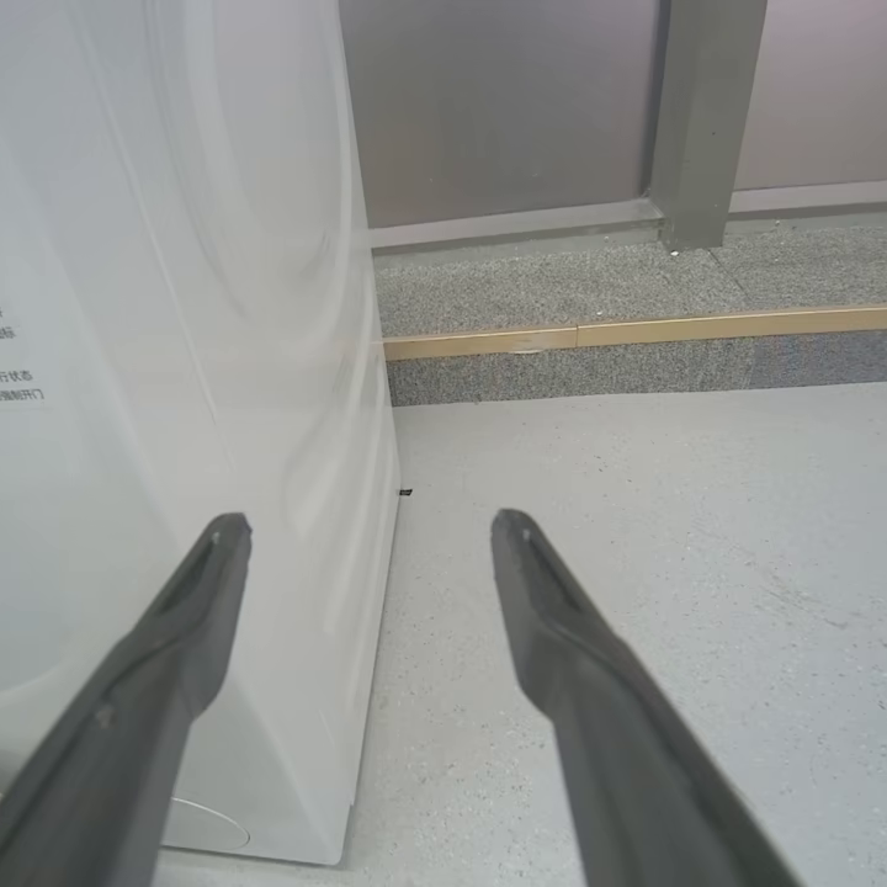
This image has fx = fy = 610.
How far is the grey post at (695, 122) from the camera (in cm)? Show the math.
Actual span ≈ 12.5 cm
Endpoints: (658, 119), (744, 127)
Apparent span = √((744 − 658)² + (127 − 119)²) = 86 px
Distance from the camera = focal length × actual span ÷ apparent span = 610 × 12.5 ÷ 86 = 88.7 cm
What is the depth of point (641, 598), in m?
0.62
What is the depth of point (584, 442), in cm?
82.2
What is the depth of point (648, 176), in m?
1.03
